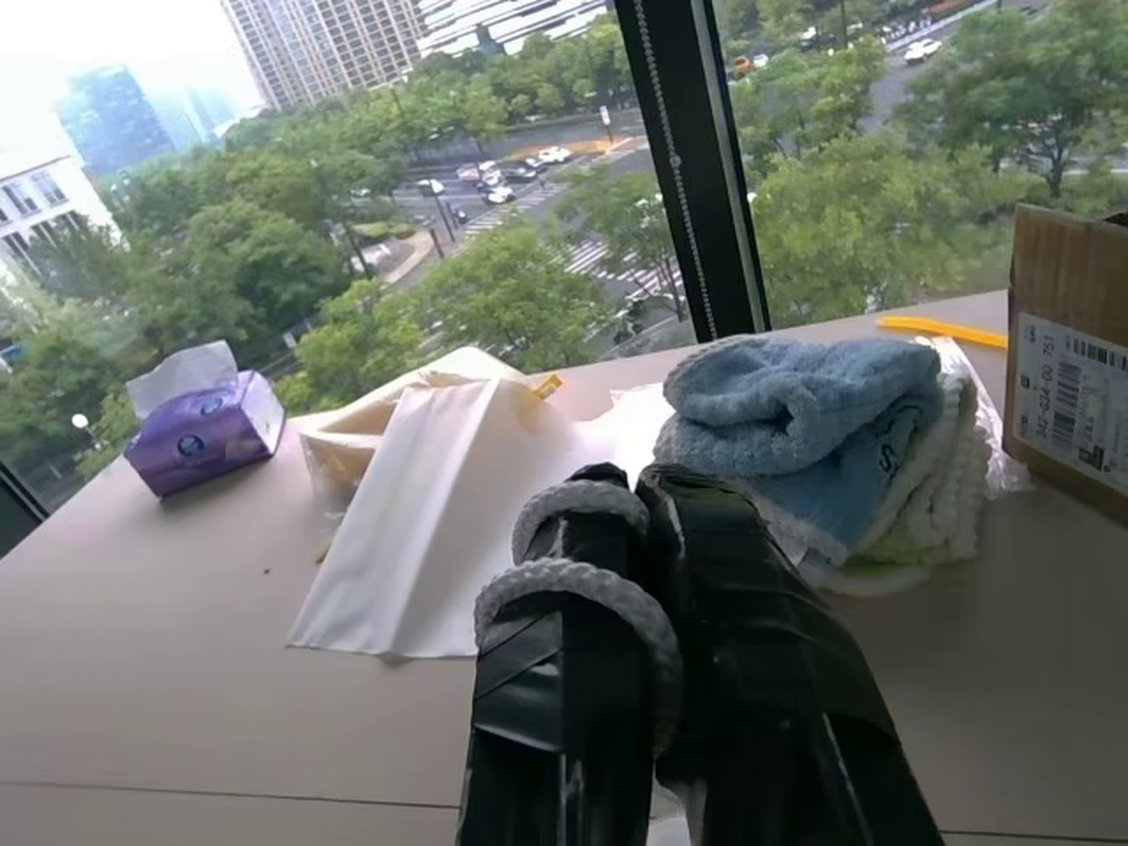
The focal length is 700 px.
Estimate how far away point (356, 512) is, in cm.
43.2
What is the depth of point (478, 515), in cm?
41.7
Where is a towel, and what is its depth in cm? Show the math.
Position in the image: (813, 423)
Endpoints: (706, 349), (899, 469)
Size in pixels = sqrt((899 - 706)^2 + (469 - 349)^2) = 227 px
True size: about 10.0 cm
Depth = focal length * true size / size in pixels = 700 * 10.0 / 227 = 30.8 cm
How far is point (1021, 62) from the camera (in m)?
0.633
